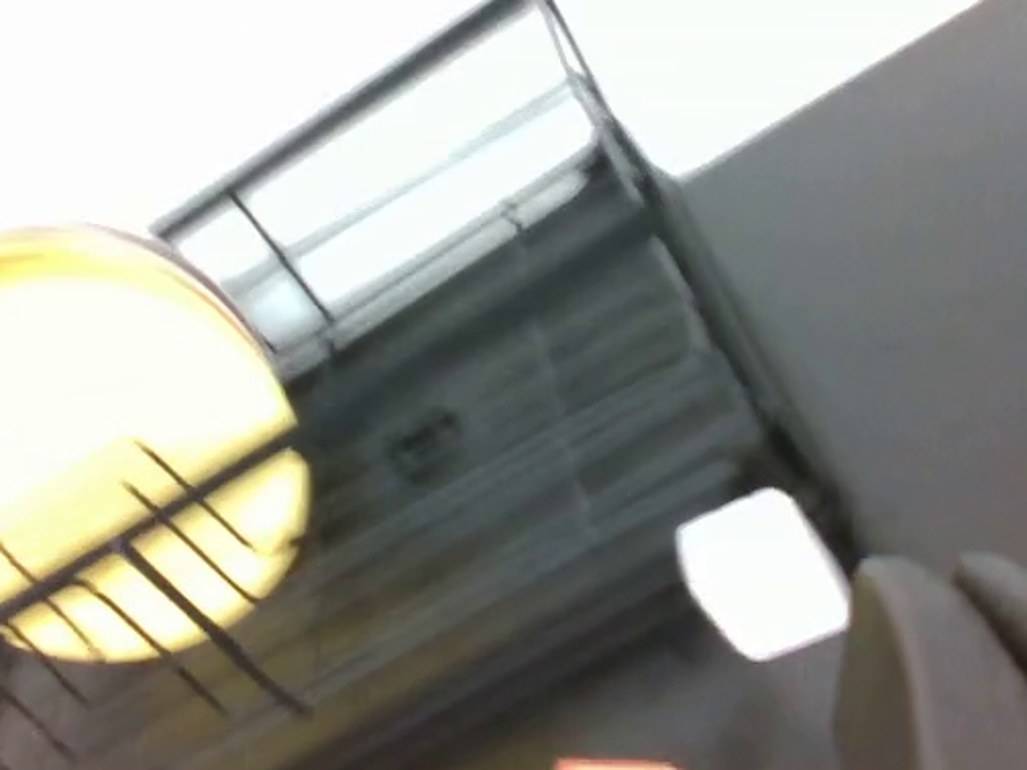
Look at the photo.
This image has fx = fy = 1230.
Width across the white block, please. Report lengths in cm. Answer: ~4.4 centimeters.
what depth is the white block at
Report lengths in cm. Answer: ~39.3 centimeters.
